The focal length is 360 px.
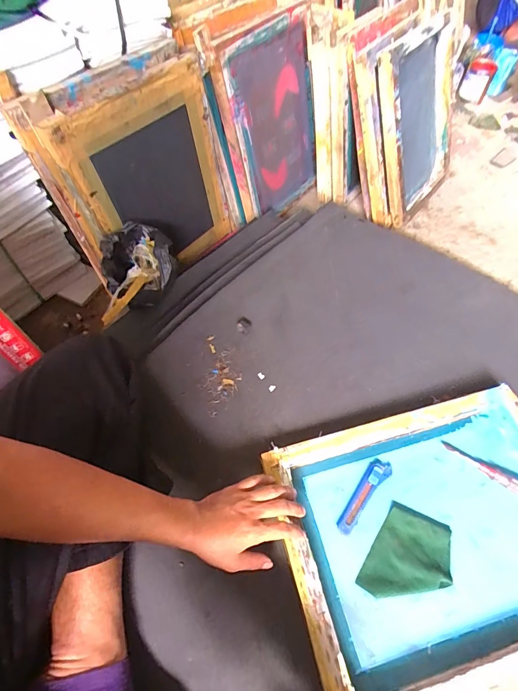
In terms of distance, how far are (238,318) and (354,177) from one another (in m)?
0.634

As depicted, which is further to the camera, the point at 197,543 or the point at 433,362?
the point at 433,362

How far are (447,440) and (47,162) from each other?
84.2 centimetres

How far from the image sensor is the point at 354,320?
0.748 meters

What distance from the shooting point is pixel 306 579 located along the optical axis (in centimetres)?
48.9

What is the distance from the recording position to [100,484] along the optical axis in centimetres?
41.0

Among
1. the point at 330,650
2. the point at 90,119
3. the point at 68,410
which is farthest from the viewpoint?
the point at 90,119

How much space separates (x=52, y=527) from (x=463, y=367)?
688 mm

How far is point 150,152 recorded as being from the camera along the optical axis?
72.4cm

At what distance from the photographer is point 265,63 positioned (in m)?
0.825

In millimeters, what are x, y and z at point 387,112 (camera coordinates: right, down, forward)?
(312, -564, 860)

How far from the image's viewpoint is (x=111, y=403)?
53.9 cm

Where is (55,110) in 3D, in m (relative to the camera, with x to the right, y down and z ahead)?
(-0.352, -0.406, 0.617)

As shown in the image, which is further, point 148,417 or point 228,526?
point 148,417

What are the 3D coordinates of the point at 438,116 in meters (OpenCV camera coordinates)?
(0.532, -0.679, 1.051)

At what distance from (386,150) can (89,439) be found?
0.955 meters

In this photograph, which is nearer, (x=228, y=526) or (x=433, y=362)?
(x=228, y=526)

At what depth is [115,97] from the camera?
0.625m

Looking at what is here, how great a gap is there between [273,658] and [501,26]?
7.144 feet

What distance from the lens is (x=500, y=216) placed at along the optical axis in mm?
1102

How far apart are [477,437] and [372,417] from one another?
0.184m

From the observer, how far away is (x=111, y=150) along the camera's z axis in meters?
0.670

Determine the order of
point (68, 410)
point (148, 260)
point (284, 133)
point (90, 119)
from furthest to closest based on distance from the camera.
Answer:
point (284, 133)
point (148, 260)
point (90, 119)
point (68, 410)
